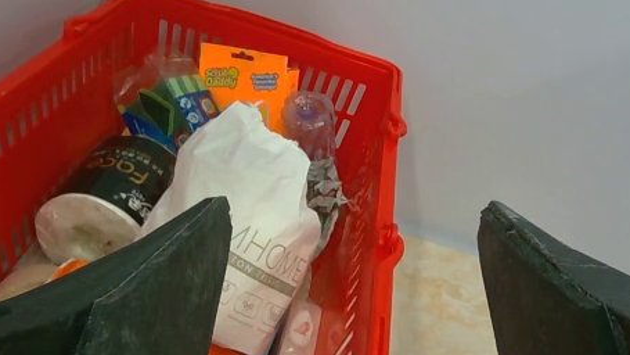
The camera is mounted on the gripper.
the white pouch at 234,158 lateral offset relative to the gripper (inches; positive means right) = -3.5
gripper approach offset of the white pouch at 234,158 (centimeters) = 17.3
